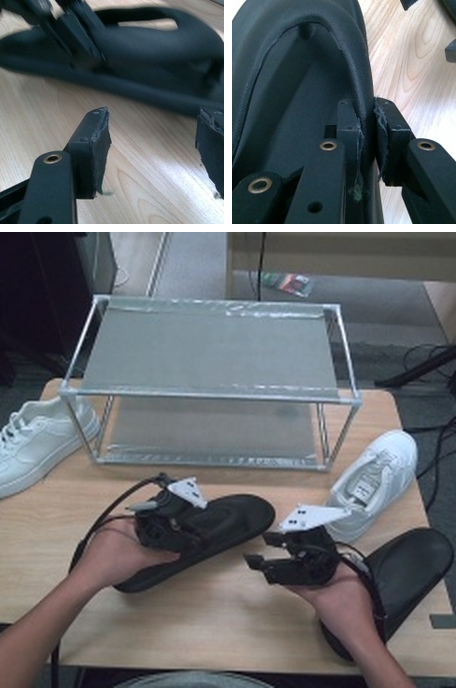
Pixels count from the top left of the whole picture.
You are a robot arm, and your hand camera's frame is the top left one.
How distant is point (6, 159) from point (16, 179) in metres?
0.028

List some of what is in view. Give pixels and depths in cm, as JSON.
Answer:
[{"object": "carried sandal", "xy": [149, 60], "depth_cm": 13.2}]

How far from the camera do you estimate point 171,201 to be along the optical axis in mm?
157

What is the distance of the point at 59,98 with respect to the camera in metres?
0.247

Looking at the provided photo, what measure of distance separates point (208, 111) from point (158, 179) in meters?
0.096

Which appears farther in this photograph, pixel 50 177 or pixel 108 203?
pixel 108 203

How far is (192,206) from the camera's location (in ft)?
0.493

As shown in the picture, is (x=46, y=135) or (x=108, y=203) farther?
(x=46, y=135)

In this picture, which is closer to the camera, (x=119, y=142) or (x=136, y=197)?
(x=136, y=197)

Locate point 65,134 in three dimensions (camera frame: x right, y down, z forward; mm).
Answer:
(-47, 24, 218)

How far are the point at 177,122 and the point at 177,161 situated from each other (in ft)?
0.126

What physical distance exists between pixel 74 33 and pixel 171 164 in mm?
127

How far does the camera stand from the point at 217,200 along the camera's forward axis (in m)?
0.147

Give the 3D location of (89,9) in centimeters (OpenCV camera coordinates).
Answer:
(-1.5, -6.9, 14.0)

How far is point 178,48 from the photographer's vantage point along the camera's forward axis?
130 mm

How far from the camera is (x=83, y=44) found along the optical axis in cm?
13.0

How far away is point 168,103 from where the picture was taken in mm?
142

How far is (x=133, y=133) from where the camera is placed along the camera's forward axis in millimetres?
196
